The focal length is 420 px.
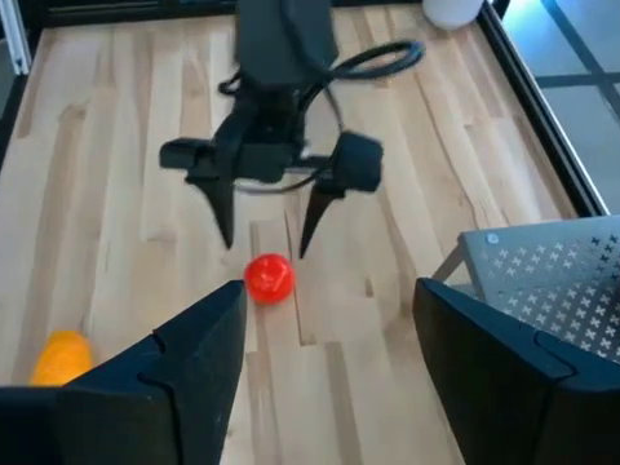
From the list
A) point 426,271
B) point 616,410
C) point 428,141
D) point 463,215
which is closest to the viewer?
point 616,410

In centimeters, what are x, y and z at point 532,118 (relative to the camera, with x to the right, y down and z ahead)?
(31.2, -16.0, 59.4)

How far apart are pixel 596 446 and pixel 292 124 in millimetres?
276

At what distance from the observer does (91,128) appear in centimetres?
57.3

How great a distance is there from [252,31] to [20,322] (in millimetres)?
400

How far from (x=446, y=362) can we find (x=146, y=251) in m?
0.450

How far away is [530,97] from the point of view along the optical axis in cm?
60.3

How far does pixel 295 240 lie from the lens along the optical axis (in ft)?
1.630

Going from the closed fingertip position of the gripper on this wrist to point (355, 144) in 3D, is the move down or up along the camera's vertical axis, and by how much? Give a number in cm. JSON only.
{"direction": "up", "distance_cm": 8.8}

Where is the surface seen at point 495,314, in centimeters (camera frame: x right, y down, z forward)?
(3.7, 1.6, 8.5)

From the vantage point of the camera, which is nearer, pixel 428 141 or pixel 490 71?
pixel 428 141

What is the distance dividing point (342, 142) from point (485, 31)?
1.663 feet

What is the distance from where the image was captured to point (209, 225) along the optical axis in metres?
0.503

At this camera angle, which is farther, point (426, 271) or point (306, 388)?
point (426, 271)

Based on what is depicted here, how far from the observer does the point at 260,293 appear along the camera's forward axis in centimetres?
42.9

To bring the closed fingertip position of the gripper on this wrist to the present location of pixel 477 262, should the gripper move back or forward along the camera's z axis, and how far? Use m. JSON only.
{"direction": "forward", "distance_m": 0.230}

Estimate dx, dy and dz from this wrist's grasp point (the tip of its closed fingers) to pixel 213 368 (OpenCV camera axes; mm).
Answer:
(-26, 7, -32)

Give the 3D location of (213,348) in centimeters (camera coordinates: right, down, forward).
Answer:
(-1.8, 2.1, 7.7)

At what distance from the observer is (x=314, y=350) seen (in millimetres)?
436

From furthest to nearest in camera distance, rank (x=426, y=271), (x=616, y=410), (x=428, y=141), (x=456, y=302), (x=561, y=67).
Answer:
1. (x=561, y=67)
2. (x=428, y=141)
3. (x=426, y=271)
4. (x=456, y=302)
5. (x=616, y=410)

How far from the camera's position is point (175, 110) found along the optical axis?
0.593 meters

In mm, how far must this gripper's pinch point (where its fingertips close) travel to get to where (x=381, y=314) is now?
361

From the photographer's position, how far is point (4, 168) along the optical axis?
536 mm

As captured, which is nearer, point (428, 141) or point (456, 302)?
point (456, 302)

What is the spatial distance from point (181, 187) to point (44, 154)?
0.650 ft

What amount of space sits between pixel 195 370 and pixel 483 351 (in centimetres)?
5.1

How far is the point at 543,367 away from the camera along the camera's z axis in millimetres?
64
